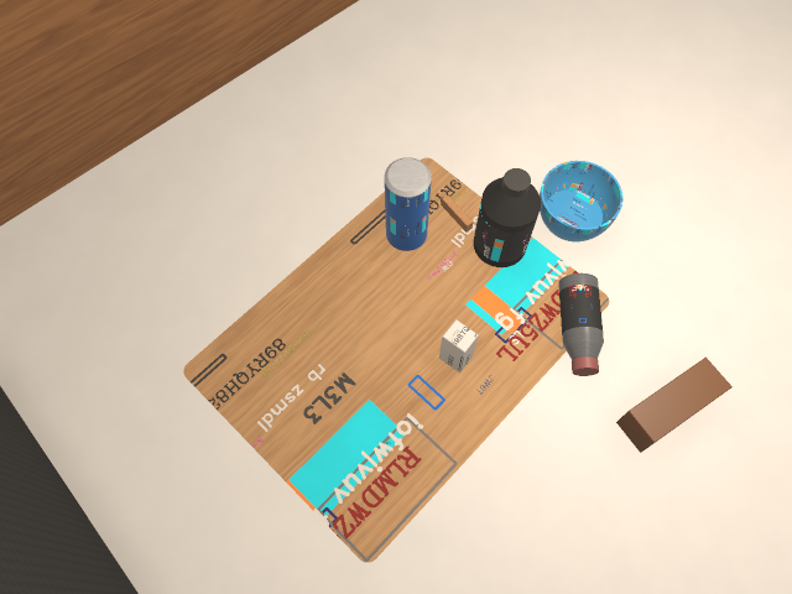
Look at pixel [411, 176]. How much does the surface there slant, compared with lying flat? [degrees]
0

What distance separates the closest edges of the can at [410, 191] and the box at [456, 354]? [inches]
5.2

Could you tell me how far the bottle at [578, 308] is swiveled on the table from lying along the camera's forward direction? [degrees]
2

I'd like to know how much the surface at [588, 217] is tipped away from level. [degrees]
0

